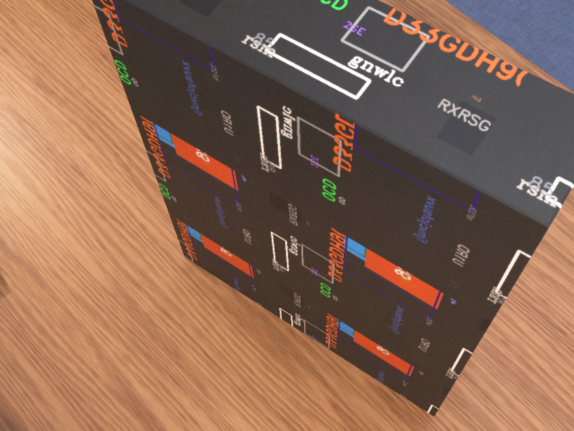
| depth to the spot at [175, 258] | 550 millimetres |
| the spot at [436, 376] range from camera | 431 millimetres |
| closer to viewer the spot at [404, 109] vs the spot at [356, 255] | The spot at [404, 109] |
